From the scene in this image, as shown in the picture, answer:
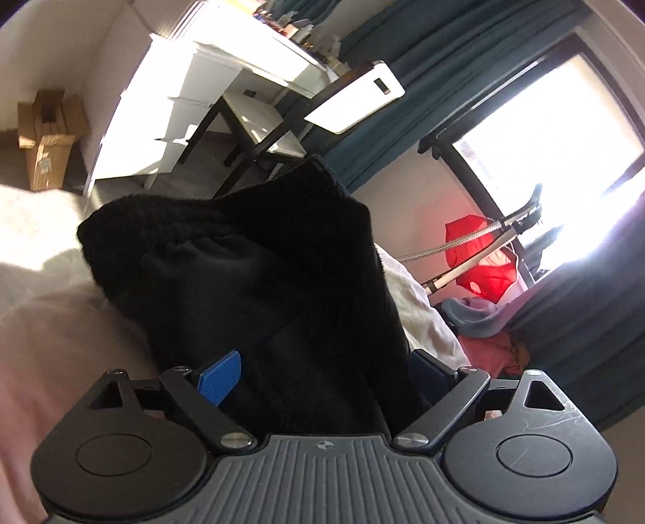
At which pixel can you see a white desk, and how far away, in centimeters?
(194,93), 73.0 centimeters

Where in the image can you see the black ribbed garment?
(258,274)

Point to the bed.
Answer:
(48, 323)

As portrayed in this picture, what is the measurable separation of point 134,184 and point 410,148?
1315mm

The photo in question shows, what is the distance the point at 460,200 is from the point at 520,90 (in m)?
0.776

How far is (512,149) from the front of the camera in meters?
1.280

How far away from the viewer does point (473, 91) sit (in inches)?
44.27

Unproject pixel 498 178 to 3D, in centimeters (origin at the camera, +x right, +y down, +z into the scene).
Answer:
(94.5, -54.7, 136.7)

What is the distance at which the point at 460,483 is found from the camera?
0.143 ft

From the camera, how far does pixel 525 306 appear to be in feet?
3.781

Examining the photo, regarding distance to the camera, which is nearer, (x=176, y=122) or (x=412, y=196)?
(x=176, y=122)

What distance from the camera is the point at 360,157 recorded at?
1.453 meters

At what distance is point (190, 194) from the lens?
1205mm

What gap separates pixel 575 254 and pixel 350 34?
1683mm

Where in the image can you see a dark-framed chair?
(282, 121)

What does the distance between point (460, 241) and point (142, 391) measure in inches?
45.38

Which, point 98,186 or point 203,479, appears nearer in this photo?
point 203,479

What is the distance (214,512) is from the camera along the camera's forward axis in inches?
1.47

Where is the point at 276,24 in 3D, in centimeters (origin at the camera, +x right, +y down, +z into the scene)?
(-15.5, -83.5, 70.8)

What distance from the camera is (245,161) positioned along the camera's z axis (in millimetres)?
1018
